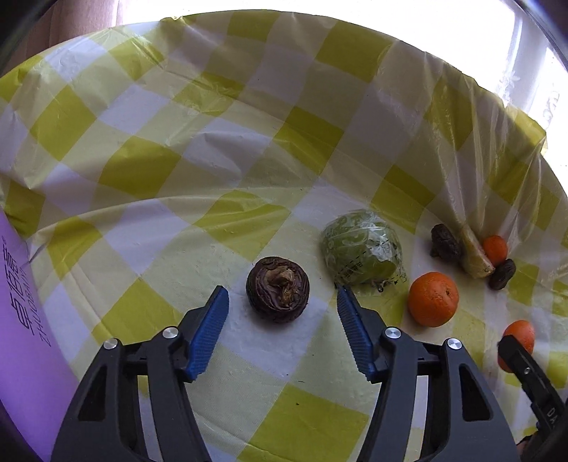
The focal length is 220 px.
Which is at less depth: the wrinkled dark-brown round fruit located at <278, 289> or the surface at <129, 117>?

the wrinkled dark-brown round fruit located at <278, 289>

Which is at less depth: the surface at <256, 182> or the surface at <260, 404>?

the surface at <260, 404>

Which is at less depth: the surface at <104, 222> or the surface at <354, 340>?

the surface at <354, 340>

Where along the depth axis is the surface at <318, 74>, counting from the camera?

~16 cm

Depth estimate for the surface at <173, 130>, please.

~16 cm

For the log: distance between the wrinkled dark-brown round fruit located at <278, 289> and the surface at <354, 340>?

~5 cm

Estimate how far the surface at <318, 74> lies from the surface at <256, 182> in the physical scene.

~12 cm

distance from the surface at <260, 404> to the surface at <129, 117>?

~25 cm

